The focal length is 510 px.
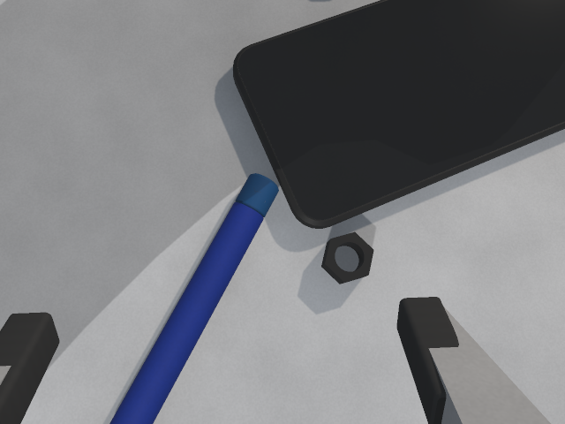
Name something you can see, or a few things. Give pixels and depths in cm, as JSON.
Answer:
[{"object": "marker", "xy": [197, 304], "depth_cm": 16.9}, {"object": "nut", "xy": [361, 252], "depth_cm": 18.3}, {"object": "phone", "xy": [401, 97], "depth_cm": 19.7}]

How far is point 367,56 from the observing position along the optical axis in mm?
199

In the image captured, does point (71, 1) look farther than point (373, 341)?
Yes

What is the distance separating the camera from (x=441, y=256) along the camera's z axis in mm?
192

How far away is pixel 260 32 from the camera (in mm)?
207

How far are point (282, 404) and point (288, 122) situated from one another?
0.100m

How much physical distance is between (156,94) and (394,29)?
97 mm

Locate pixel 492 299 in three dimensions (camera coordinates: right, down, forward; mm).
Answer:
(78, 33, 190)

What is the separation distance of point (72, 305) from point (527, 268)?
167 mm

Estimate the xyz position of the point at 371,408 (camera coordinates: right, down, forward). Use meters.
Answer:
(0.031, 0.068, 0.178)

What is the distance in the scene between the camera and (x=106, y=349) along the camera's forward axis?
0.175 meters

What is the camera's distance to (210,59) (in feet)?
0.664

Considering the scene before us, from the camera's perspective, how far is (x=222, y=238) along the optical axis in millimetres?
175

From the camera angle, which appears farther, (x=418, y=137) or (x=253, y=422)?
(x=418, y=137)

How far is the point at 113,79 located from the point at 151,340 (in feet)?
0.328

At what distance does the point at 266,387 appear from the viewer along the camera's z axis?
0.578 ft

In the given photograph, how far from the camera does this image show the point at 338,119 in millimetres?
192
